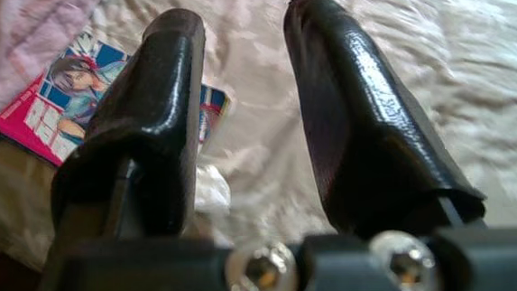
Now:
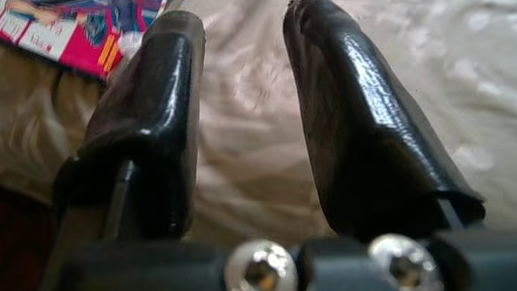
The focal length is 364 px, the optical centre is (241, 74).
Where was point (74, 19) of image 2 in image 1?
hidden
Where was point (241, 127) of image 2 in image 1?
hidden
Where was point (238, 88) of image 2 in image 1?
[265, 231]
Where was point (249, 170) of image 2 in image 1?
out of view
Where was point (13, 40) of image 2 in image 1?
hidden
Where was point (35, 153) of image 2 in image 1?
hidden
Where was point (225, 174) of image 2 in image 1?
out of view
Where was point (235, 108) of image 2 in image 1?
hidden
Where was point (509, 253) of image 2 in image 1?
on the gripper
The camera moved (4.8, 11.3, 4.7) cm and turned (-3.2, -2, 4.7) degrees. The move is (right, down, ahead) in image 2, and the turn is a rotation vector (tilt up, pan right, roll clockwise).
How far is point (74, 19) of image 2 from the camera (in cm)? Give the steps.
In image 1: hidden, so can't triangulate
Depth by eye: about 32.6 cm
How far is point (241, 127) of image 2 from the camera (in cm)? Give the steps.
In image 1: hidden, so can't triangulate
Depth by eye: about 27.8 cm
